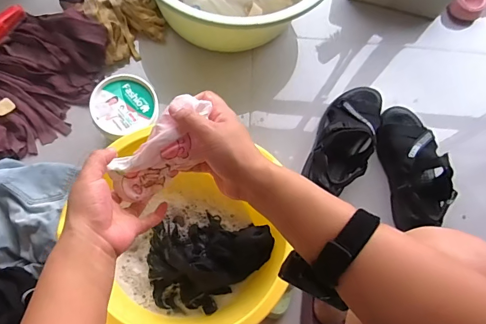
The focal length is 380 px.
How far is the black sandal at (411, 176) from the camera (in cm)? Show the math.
Edges: (399, 106), (429, 226)
True size ~ 26.4 cm
Size in the image = sqrt((429 - 399)**2 + (226 - 106)**2) = 124 px
Depth = focal length * true size / size in the image = 380 * 26.4 / 124 = 80.9 cm
